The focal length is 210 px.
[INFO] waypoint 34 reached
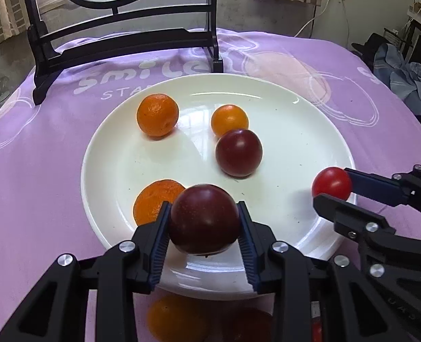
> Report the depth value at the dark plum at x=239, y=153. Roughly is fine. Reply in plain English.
I'd say 168 millimeters.
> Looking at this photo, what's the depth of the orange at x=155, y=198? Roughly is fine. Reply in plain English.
I'd say 136 millimeters.
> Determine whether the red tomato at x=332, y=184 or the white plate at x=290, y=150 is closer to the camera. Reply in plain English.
Going with the red tomato.
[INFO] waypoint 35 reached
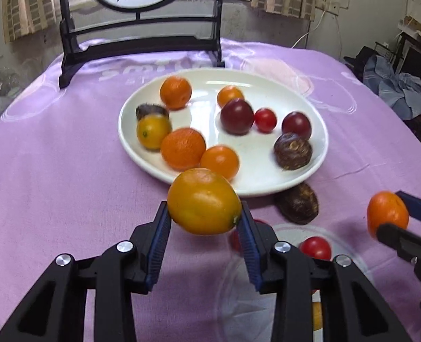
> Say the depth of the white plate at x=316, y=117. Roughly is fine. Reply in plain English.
It's 247 millimeters away.
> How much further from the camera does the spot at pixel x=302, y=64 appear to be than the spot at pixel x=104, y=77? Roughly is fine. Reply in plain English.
Close to 97 millimeters.
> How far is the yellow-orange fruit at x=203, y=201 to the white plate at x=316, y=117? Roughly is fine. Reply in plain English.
Close to 222 millimeters.
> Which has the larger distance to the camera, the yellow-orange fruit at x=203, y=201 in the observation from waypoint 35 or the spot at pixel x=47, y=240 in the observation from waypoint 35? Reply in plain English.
I think the spot at pixel x=47, y=240 in the observation from waypoint 35.
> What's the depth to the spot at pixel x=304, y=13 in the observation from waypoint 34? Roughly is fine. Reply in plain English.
Its depth is about 754 millimeters.
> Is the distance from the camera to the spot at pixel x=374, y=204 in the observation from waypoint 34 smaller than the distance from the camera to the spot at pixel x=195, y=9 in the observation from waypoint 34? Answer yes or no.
Yes.
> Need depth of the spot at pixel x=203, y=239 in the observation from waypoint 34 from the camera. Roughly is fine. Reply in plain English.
Maybe 92 millimeters.
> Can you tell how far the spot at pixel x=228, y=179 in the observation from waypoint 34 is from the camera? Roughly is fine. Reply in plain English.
It's 190 millimeters away.
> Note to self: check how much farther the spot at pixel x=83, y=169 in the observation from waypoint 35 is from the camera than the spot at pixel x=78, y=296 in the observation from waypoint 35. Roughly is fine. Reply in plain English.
I'd say 143 millimeters.
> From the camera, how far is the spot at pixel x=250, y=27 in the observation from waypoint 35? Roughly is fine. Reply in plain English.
Its depth is about 897 millimeters.
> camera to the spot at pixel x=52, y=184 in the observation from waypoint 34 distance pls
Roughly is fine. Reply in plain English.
177 millimeters.
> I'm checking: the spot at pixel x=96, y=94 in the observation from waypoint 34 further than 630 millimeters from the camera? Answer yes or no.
No.
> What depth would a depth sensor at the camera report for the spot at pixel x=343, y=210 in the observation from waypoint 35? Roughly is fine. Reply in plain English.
It's about 196 millimeters away.
